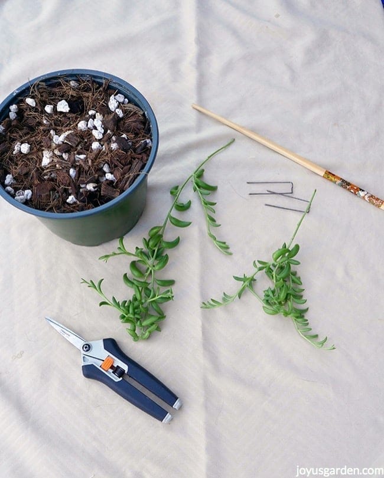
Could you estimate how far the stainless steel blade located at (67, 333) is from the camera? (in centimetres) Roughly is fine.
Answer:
79 centimetres
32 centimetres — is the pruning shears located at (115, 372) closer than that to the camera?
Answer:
Nope
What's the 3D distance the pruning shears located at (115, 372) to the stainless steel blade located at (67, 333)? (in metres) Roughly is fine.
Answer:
0.07 metres
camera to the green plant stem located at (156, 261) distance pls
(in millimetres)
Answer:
813 millimetres
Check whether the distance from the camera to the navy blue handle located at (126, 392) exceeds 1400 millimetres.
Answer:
Nope
